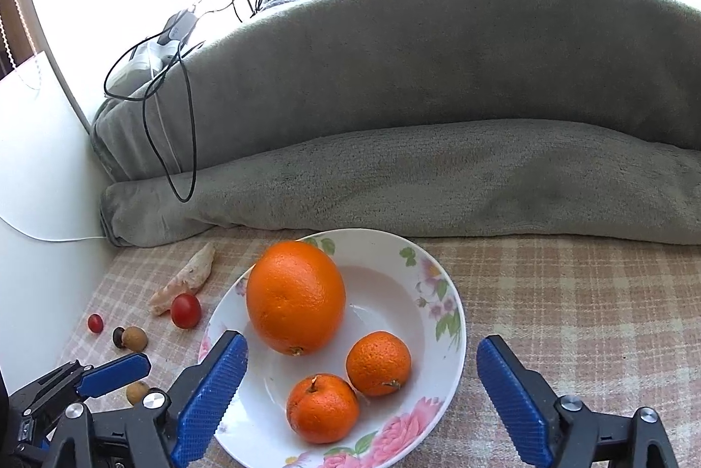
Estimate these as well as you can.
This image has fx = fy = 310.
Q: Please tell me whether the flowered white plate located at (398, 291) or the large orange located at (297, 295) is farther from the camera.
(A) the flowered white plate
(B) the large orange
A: A
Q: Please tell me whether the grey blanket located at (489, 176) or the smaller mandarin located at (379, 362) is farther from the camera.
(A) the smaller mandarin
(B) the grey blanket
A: B
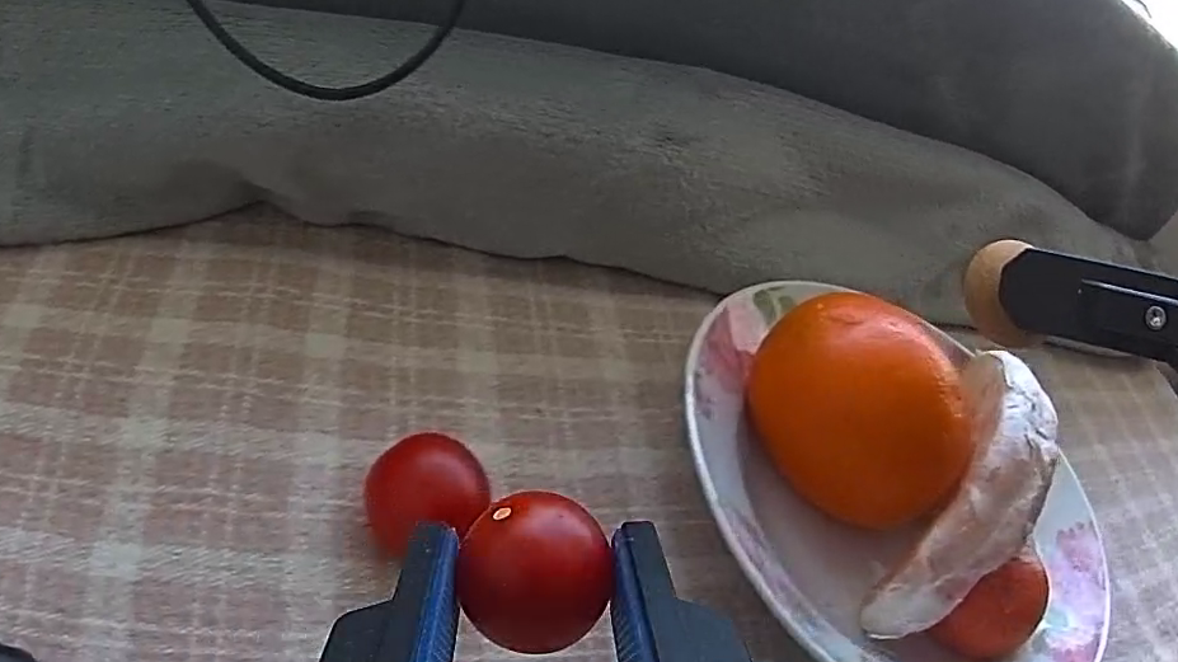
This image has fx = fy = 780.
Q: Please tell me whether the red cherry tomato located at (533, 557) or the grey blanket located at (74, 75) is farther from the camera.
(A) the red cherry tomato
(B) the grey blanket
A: B
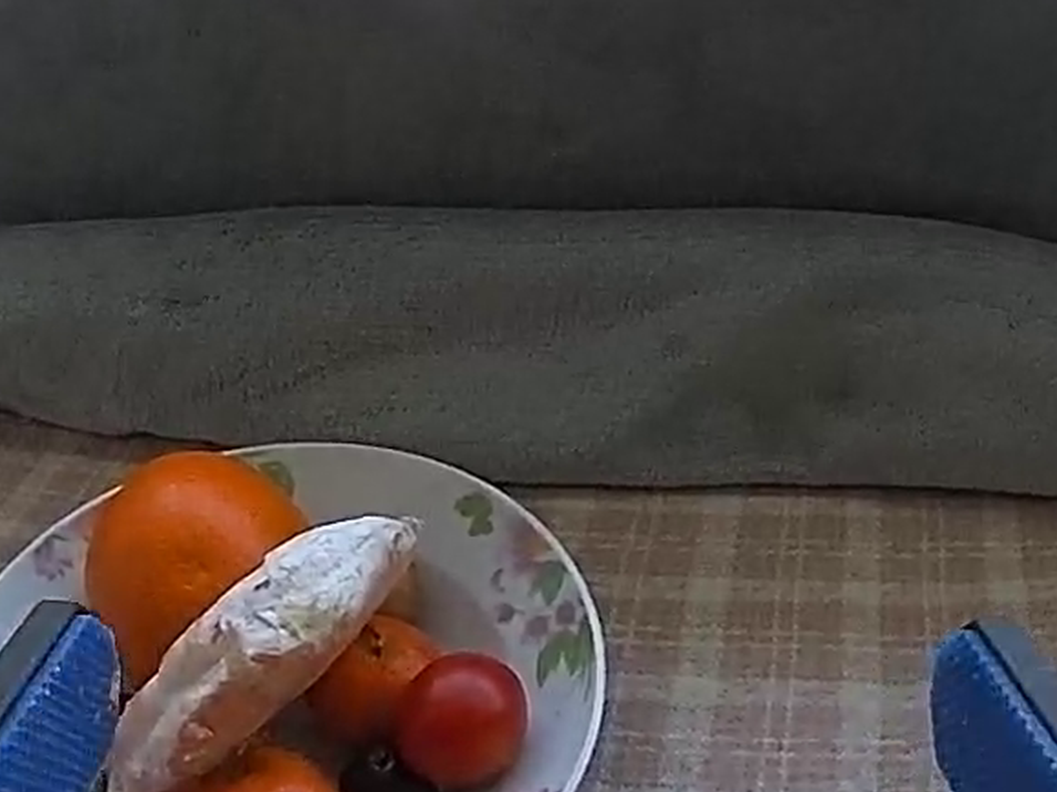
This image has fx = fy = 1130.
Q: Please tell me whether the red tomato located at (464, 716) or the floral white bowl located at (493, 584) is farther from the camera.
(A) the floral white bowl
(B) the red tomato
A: A
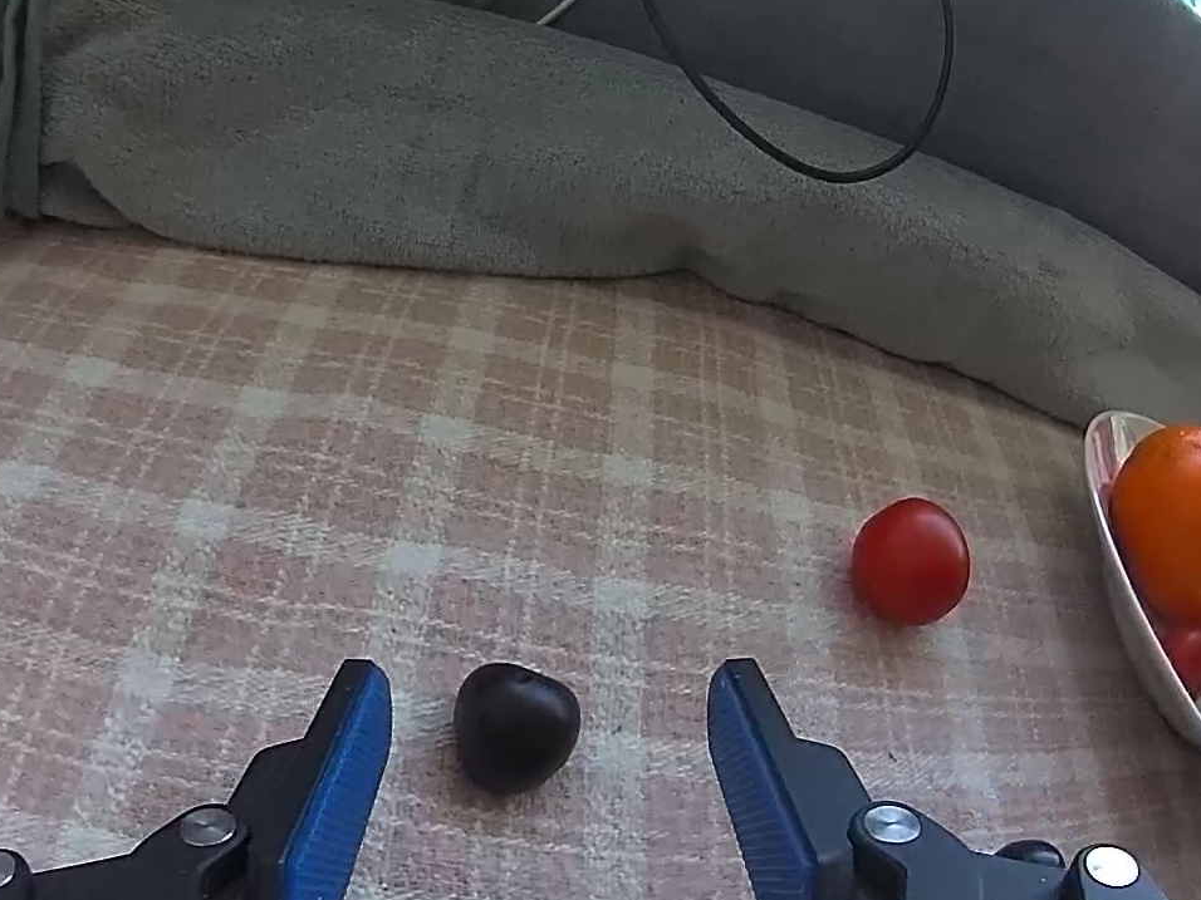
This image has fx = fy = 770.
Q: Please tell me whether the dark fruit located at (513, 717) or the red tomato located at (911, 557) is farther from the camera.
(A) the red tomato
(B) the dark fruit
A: A
